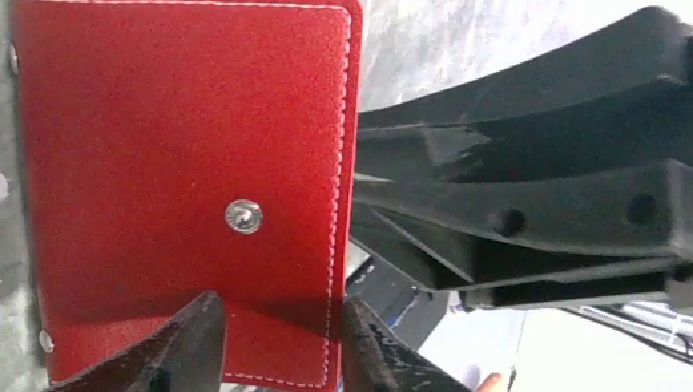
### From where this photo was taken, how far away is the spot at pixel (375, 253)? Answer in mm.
about 210 millimeters

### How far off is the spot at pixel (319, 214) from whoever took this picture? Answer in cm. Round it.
about 13 centimeters

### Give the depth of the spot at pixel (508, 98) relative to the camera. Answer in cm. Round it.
about 17 centimeters

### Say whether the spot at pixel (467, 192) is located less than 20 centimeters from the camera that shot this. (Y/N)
Y

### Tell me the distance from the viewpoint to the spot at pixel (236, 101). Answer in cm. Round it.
about 13 centimeters

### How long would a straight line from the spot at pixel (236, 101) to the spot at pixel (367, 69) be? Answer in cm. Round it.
about 16 centimeters

